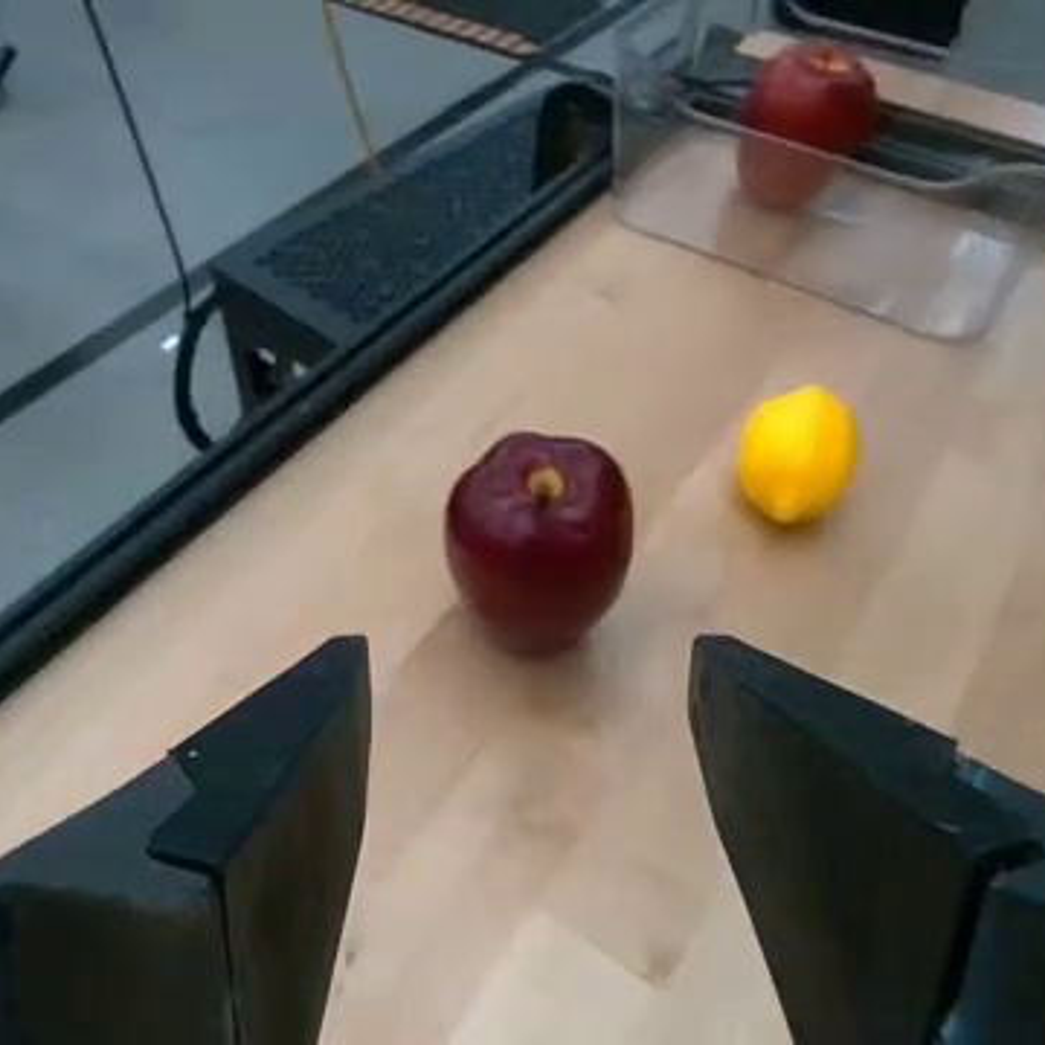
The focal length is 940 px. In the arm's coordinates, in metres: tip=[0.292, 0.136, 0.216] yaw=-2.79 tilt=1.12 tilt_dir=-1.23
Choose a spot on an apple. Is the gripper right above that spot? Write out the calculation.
Apple: at (538, 538)
Going straight down, the gripper lands: below the image
Offset right in the image: about 0.024 m
Offset up in the image: about 0.162 m
Image right, in the arm's axes = (cos(yaw), sin(yaw)) = (cos(-2.79), sin(-2.79)) = (-0.939, -0.344)
Image up, in the arm's axes = (-sin(yaw), cos(yaw)) = (0.344, -0.939)
Move = offset right * image right + offset up * image up = 0.024 * (-0.939, -0.344) + 0.162 * (0.344, -0.939) = (0.033, -0.160) m
New position = tip + move = (0.292, 0.136) + (0.033, -0.160) = (0.325, -0.024) m
Length of the move = sqrt(0.033^2 + (-0.160)^2) = 0.163 m
Lined up (within 0.02 m)? 0.163 >= 0.02, so no
